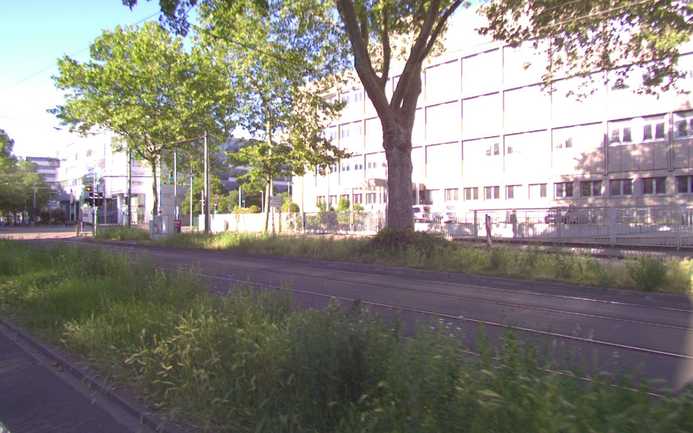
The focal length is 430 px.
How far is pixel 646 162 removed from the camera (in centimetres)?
3786

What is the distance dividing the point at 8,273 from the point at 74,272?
1871mm

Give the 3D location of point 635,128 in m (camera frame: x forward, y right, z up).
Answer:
(38.61, 25.43, 7.53)

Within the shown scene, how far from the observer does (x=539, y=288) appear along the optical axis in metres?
9.35

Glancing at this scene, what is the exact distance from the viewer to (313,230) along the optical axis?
44.5 meters

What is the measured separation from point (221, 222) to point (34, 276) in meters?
42.1

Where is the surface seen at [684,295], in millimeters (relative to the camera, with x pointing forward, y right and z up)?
(7840, 5990, -1356)

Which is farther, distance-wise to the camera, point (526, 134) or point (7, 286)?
point (526, 134)

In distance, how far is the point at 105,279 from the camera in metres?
7.87

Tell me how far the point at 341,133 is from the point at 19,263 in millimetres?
53530

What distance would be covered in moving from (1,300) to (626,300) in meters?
11.0

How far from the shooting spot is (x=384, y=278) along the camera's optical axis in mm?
10941

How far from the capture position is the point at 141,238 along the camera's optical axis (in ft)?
89.1

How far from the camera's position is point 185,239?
2133cm

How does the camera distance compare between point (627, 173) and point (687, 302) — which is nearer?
point (687, 302)

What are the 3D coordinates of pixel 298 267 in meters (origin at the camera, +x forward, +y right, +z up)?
(13.75, -1.56, -1.60)

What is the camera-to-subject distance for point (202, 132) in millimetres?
28431

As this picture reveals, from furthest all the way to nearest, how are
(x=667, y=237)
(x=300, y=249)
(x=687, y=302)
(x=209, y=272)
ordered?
(x=667, y=237), (x=300, y=249), (x=209, y=272), (x=687, y=302)

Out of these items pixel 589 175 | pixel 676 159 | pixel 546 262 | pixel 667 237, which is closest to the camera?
pixel 546 262

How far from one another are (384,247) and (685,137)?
117ft

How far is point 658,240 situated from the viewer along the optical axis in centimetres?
1970

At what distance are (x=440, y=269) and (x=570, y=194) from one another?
42.7m

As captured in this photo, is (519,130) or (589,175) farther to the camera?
(519,130)
